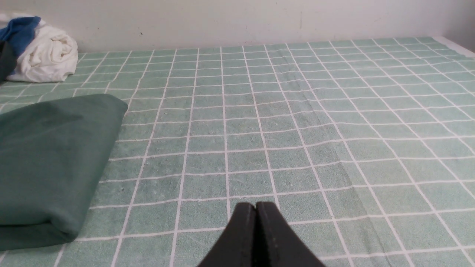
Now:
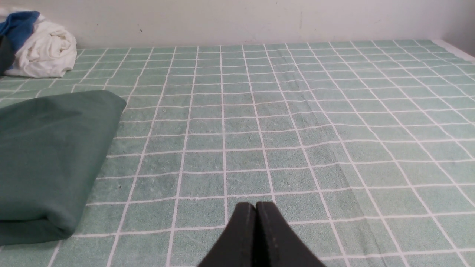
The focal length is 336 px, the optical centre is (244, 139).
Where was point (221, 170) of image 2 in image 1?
[223, 171]
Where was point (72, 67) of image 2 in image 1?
[73, 71]
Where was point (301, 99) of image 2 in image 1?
[302, 99]
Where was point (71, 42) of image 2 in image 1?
[72, 46]
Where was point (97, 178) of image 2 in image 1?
[100, 182]
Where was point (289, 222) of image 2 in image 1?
[291, 222]
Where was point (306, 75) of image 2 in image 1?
[307, 75]
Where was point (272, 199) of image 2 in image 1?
[274, 199]
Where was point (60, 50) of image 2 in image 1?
[61, 55]
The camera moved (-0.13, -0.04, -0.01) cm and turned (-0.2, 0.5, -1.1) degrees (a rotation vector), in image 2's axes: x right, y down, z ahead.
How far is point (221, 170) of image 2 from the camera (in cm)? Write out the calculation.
Match in image 1: (223, 171)
Lens distortion: small
Corrected for the turn = (223, 171) rotated by (0.2, -0.5, 1.1) degrees = (219, 169)
Shift in x = 219 - 221 = -2 px, too small to triangulate
Depth ~ 38.5 cm
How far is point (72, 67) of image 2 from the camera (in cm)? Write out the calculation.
Match in image 1: (73, 71)
Lens distortion: small
Corrected for the turn = (73, 71) rotated by (0.2, -0.5, 1.1) degrees = (71, 66)
Shift in x = 71 - 72 = -1 px, too small to triangulate
Depth ~ 64.2 cm
